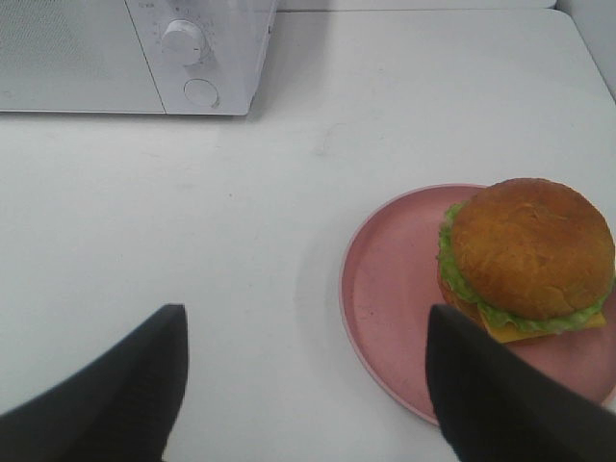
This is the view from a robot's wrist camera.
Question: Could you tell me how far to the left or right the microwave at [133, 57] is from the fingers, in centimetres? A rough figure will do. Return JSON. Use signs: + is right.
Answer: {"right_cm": -16}

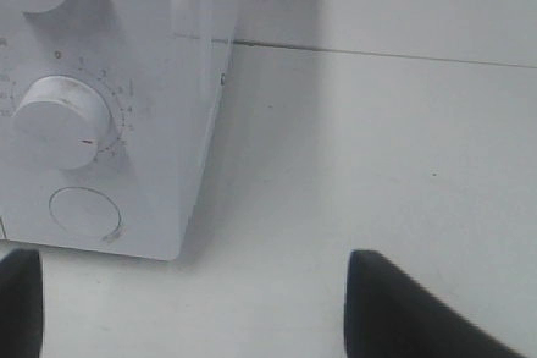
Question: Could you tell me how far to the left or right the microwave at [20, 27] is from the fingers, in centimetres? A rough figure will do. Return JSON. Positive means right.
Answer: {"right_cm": -7}

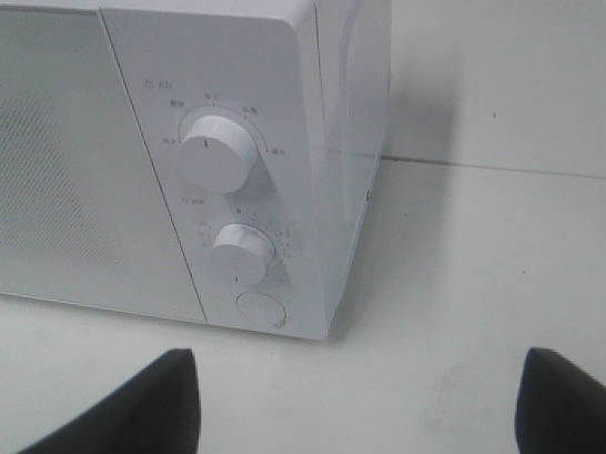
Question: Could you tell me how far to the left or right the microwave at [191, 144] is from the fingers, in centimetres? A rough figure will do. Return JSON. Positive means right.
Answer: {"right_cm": -8}

